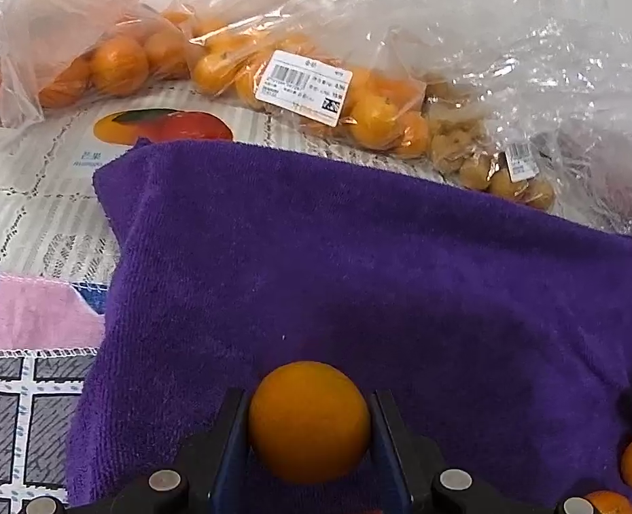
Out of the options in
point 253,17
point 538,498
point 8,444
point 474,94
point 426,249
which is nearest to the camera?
point 8,444

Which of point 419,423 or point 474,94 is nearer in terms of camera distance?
point 419,423

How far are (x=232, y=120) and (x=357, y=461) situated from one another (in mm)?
215

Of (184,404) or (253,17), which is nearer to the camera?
(184,404)

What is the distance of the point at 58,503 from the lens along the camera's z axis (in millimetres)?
60

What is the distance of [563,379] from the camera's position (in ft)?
0.61

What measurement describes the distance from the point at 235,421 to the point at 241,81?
0.721ft

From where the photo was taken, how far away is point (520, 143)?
10.29 inches

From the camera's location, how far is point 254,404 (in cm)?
10.3

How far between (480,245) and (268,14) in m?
0.20

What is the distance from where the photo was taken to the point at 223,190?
0.539 feet

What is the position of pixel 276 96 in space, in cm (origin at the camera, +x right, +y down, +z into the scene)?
(-2.4, -10.1, 24.8)

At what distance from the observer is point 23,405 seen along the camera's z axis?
11.4 cm

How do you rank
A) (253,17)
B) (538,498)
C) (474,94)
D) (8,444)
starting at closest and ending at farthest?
(8,444), (538,498), (253,17), (474,94)

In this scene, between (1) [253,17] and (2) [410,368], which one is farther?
(1) [253,17]

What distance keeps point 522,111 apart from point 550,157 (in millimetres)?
39

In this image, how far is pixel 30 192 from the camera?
0.17m

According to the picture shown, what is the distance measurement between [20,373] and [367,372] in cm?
13.4

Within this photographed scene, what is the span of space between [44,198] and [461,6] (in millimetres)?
285

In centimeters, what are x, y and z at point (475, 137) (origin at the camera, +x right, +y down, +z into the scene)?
(10.8, -8.3, 26.3)

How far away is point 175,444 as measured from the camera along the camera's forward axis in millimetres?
105

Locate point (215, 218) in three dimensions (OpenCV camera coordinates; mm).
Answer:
(-39, -15, 159)

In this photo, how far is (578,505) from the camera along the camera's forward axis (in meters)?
0.06
